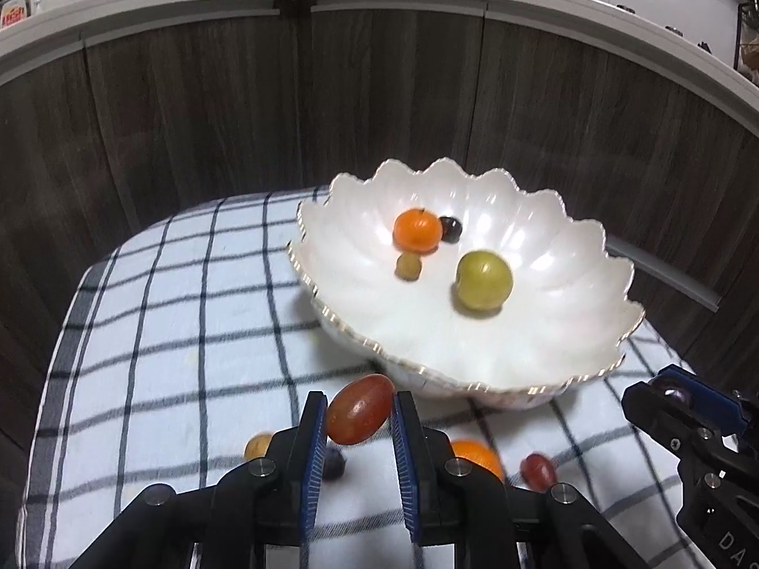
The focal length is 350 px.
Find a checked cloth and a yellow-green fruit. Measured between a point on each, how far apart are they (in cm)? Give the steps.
Checked cloth: at (193, 345), depth ≈ 25.1 cm
Yellow-green fruit: at (484, 276), depth ≈ 24.9 cm
Gap in the image plane ≈ 22.9 cm
Depth gap = 25.1 − 24.9 = 0.2 cm
Straight-line distance = √(gap in the image plane² + depth gap²) = √(22.9² + 0.2²) = 22.9 cm
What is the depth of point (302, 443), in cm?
8.7
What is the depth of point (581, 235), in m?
0.284
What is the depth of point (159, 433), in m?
0.196
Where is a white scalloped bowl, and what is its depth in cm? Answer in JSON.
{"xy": [567, 317], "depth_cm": 26.4}
